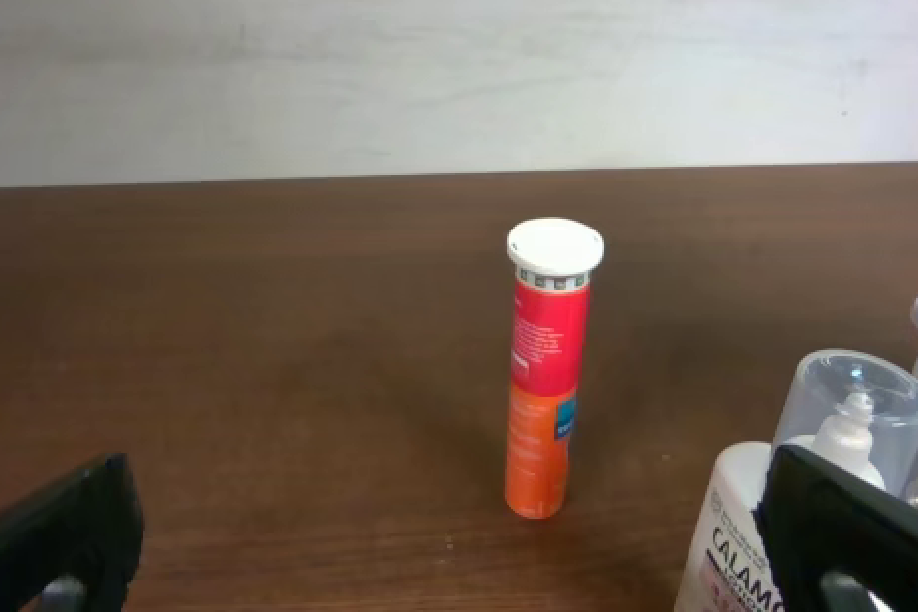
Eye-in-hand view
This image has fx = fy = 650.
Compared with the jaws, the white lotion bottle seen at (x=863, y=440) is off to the right.
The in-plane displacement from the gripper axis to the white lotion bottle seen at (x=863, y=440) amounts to 10.8 centimetres to the right and 4.6 centimetres down.
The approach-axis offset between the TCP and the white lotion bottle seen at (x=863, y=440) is 6.0 centimetres.
